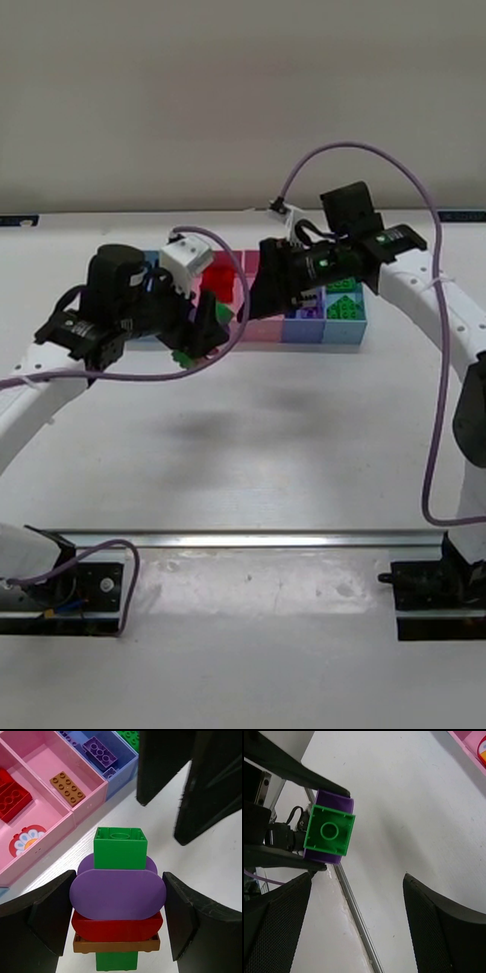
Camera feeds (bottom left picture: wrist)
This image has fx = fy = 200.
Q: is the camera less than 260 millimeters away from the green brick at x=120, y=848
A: yes
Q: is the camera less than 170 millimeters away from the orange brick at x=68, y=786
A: no
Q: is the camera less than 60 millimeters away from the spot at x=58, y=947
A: no
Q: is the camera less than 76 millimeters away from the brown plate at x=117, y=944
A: no
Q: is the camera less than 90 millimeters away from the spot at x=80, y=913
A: no
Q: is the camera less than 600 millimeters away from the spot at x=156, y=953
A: yes
